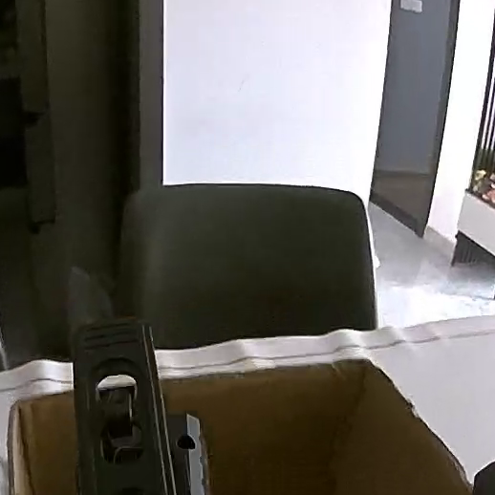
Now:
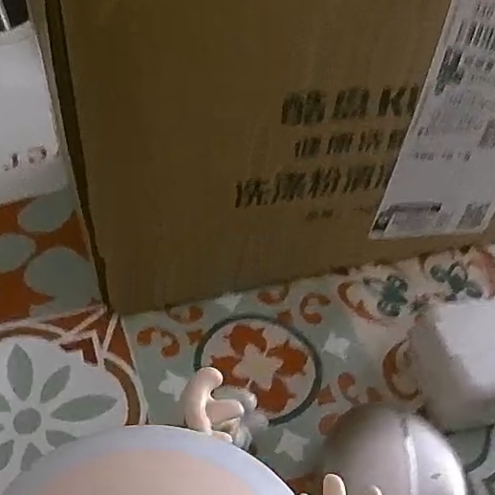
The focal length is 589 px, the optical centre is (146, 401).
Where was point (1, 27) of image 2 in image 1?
[0, 365]
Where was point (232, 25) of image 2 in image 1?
out of view
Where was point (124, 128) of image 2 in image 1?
out of view
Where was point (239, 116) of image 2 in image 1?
out of view
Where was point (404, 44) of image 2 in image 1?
out of view
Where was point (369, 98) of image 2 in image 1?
out of view
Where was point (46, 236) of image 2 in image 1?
out of view
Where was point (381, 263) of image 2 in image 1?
out of view
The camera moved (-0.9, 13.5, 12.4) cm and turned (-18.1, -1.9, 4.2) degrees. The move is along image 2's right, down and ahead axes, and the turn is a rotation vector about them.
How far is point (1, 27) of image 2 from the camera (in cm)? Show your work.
In image 1: (0, 365)
Lens distortion: too large to triangulate
Depth ≈ 49.1 cm
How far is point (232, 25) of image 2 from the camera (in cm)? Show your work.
In image 1: out of view, so can't triangulate
Depth ≈ 14.5 cm
